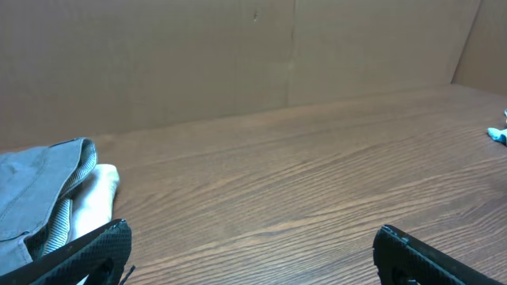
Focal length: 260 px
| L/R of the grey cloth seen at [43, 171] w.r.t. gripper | Left. |
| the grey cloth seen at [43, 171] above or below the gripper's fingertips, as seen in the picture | Above. |
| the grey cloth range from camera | 285 mm. |
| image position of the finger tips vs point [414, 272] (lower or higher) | Higher. |
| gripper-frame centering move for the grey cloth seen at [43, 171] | 236 mm to the left; 82 mm down. |
